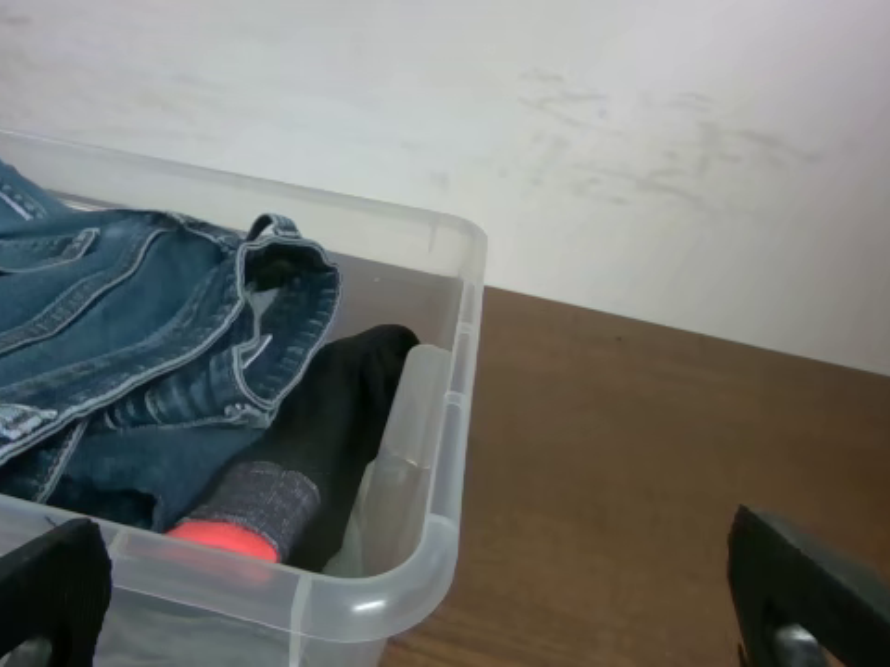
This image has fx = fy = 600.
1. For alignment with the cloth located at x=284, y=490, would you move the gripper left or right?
left
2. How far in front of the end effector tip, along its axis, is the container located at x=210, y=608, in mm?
21
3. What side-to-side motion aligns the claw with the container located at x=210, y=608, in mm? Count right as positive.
-39
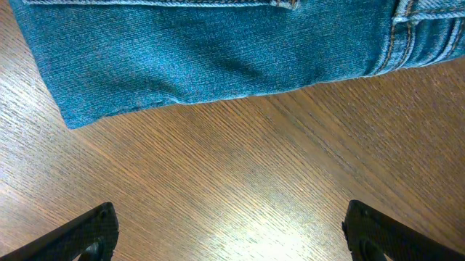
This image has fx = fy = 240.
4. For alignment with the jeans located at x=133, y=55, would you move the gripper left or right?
left
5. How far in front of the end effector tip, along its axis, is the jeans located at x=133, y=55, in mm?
47
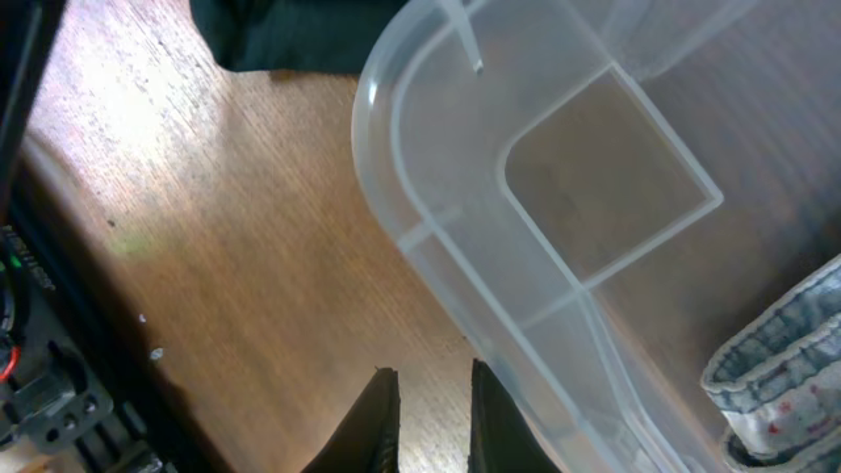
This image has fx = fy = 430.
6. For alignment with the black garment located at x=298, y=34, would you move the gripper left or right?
left
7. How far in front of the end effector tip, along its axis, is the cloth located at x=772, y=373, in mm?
58
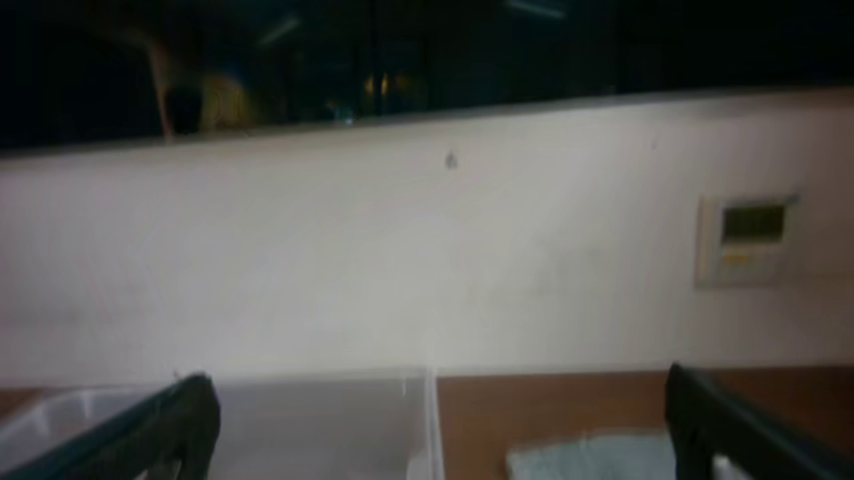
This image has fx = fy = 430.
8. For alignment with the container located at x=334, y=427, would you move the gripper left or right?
left
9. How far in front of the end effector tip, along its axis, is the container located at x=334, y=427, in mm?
245
